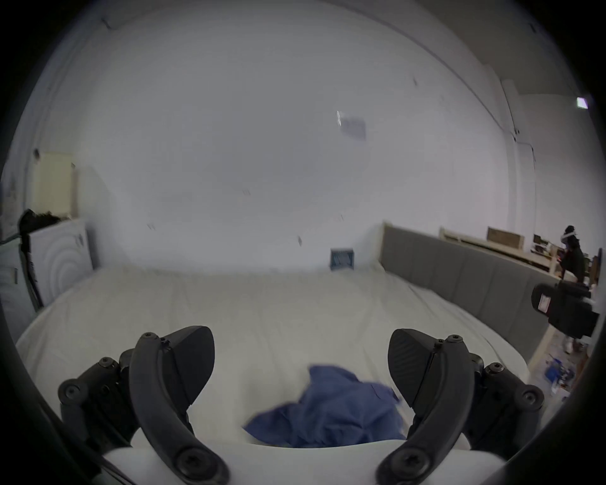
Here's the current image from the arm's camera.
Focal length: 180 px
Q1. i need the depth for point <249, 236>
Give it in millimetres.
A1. Depth: 1065 millimetres.

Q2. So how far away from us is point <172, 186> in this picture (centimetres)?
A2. I'd estimate 87.9 centimetres.

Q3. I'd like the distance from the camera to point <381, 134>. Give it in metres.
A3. Estimated at 1.128 metres.

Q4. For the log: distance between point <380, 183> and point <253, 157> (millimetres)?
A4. It's about 906 millimetres.

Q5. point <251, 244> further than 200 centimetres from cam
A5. no

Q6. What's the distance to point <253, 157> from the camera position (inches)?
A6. It's 38.2 inches away.

